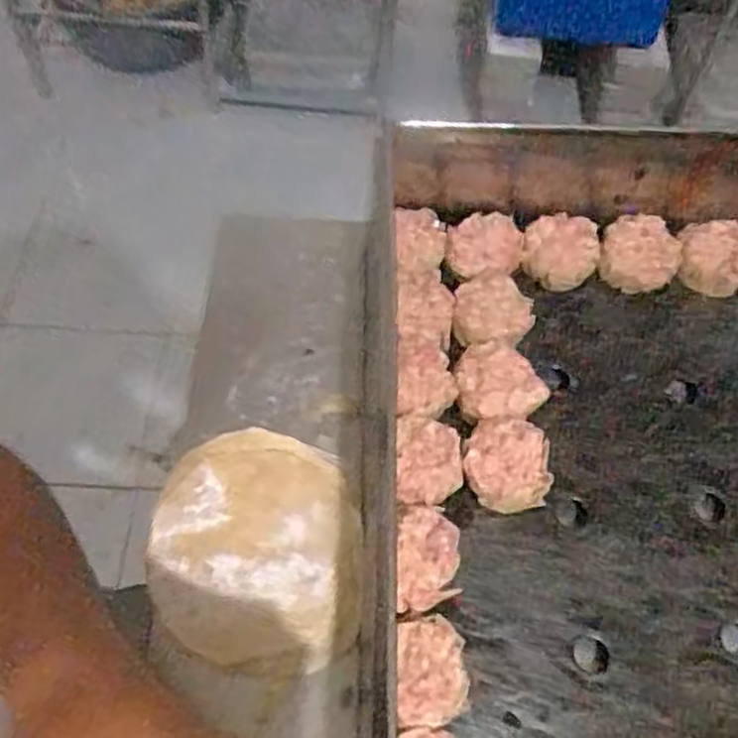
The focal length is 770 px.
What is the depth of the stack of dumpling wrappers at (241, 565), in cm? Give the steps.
Opposite edges: (256, 427), (256, 673)
Physical span ≈ 11.3 cm
Span in the image = 673 − 427 = 246 px
Depth = focal length × physical span ÷ span in the image = 770 × 11.3 ÷ 246 = 35.4 cm
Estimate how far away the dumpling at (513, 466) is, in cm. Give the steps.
Opposite edges: (508, 418), (508, 515)
Physical span ≈ 4.4 cm
Span in the image = 515 − 418 = 97 px
Depth = focal length × physical span ÷ span in the image = 770 × 4.4 ÷ 97 = 34.9 cm
